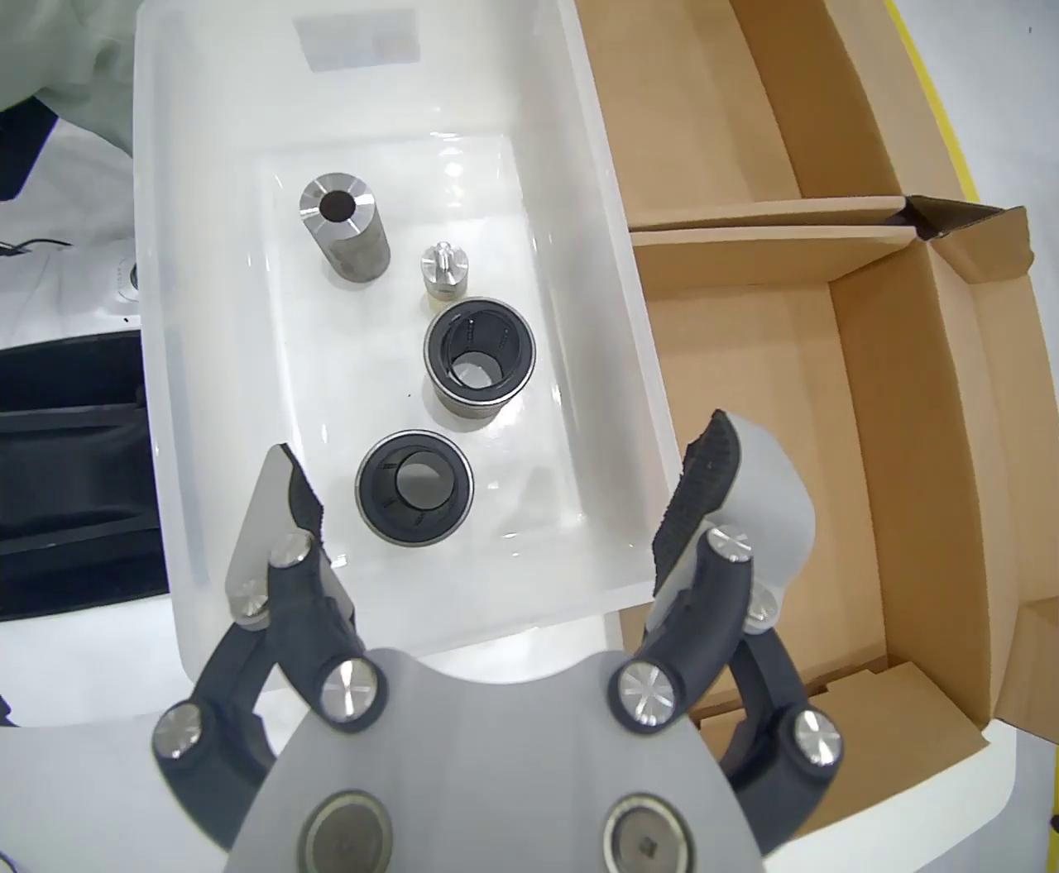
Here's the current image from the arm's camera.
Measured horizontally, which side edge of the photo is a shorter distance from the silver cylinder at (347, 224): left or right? left
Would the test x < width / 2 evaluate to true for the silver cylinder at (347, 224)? yes
